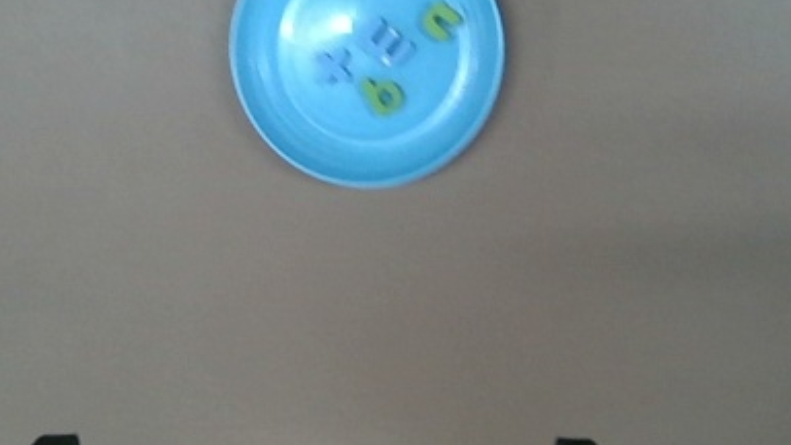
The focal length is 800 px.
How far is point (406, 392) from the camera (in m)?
0.644
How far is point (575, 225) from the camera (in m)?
0.611
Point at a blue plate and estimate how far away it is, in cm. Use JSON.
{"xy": [367, 50], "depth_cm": 59.9}
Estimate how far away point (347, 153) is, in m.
0.607
